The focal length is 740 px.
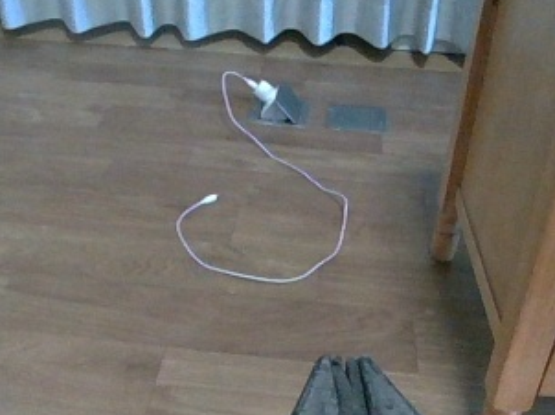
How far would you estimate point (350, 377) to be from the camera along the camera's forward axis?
0.091 meters

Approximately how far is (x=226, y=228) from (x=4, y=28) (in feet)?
3.332

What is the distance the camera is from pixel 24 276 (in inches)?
39.58

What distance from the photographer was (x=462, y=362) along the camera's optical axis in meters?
0.887

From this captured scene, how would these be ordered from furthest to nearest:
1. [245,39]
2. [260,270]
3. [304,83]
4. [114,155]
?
1. [245,39]
2. [304,83]
3. [114,155]
4. [260,270]

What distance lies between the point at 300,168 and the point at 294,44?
0.659m

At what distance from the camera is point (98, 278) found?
3.308 ft

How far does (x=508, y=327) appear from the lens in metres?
0.662

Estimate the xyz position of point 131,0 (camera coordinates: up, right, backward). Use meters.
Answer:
(0.492, -0.349, -1.759)

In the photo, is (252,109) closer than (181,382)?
No

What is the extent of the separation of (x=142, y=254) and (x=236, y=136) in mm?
419

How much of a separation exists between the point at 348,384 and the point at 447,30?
1786mm

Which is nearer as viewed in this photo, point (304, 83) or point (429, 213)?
point (429, 213)

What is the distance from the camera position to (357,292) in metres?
1.003

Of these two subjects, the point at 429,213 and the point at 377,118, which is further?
the point at 377,118

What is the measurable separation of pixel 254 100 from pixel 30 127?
0.462 m

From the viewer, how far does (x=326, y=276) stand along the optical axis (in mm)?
1034

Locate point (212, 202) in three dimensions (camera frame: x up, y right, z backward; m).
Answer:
(0.007, -0.106, -1.193)

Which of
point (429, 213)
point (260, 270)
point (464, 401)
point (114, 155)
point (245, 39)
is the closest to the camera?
point (464, 401)

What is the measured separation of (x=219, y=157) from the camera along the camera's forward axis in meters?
1.337

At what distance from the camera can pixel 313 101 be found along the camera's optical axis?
1573 mm

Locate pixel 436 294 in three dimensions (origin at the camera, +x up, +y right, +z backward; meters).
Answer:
(-0.120, 0.217, -1.004)

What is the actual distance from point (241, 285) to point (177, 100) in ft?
2.178
